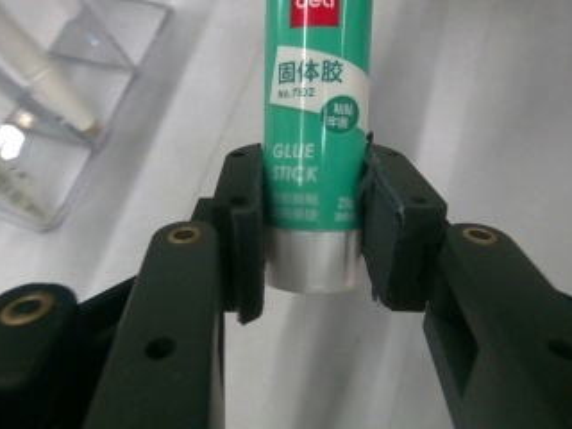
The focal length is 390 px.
depth of the glue stick at pixel [317, 134]: 8 cm
estimated depth of the spot at [422, 193]: 7 cm
the spot at [317, 161] distance to camera: 8 cm
direct distance the spot at [454, 29]–the glue stick at pixel [317, 134]: 12 cm
viewer distance to the spot at [454, 29]: 16 cm
